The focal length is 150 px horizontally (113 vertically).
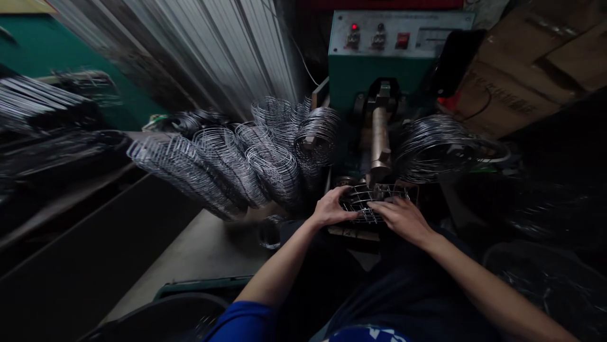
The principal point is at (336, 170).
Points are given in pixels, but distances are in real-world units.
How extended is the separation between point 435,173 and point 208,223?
1366 mm

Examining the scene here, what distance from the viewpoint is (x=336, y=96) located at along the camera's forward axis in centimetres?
50.5

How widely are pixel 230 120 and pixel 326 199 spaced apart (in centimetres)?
155.6

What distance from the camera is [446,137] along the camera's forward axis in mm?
390

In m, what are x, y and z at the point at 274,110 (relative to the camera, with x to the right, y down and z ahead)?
(-0.336, -0.433, 0.809)

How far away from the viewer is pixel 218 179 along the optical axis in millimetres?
759

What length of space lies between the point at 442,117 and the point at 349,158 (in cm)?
46.4

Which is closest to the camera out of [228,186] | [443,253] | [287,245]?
[443,253]

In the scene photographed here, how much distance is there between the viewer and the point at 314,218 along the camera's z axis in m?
0.345

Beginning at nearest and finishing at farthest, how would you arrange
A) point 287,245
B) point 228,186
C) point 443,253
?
point 443,253, point 287,245, point 228,186

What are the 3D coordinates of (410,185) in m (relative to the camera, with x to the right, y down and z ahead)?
(0.454, 0.122, 0.920)

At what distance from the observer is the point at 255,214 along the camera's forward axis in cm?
104.6

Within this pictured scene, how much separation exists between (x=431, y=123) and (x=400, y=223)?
1.284ft

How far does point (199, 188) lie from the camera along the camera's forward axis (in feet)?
2.337

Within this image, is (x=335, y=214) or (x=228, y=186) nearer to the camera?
(x=335, y=214)

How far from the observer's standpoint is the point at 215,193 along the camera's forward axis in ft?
2.610

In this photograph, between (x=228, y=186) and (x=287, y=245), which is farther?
(x=228, y=186)

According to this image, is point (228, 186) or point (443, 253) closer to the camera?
point (443, 253)

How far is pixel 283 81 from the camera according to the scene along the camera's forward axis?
41.16 inches

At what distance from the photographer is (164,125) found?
3.636ft

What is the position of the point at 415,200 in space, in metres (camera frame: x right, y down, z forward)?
(0.462, 0.225, 0.865)

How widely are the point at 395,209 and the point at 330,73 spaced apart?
1.742 feet

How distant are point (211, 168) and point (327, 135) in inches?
23.99
